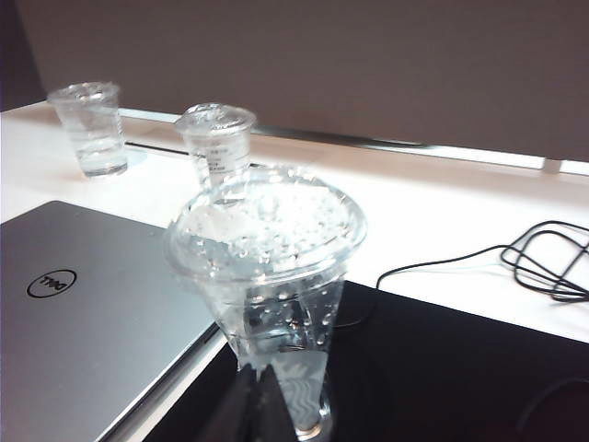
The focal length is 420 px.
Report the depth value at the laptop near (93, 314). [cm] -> About 33.4 centimetres.
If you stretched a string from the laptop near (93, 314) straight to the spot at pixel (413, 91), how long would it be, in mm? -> About 488 millimetres.
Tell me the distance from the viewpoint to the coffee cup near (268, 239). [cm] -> About 17.4 centimetres.
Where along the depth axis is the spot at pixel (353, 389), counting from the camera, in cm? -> About 27.7 centimetres.
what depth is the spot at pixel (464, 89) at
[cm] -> About 55.9 centimetres.
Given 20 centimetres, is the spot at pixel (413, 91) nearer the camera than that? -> No.
